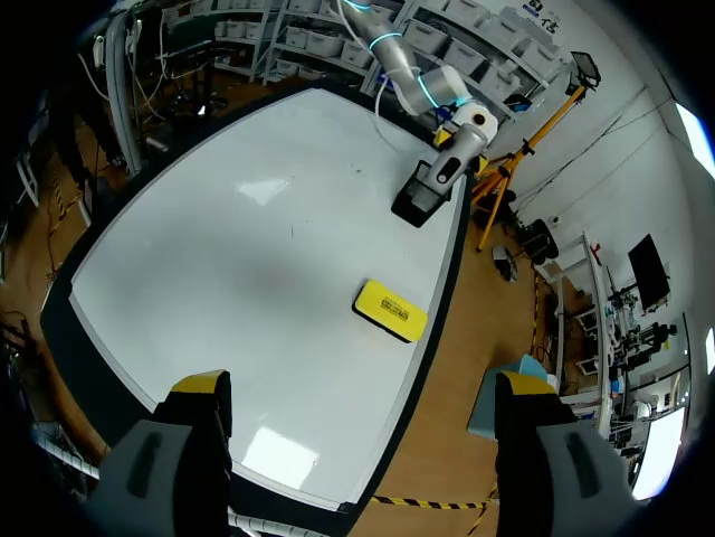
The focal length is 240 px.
- depth of the yellow eraser at [378, 304]
Answer in cm. Roughly is fine.
- Somewhere near 33 cm.
- What is the length of the yellow eraser at [378, 304] at its widest or tallest, whichever is longer? Answer in cm. Roughly is fine.
- It comes to about 11 cm.
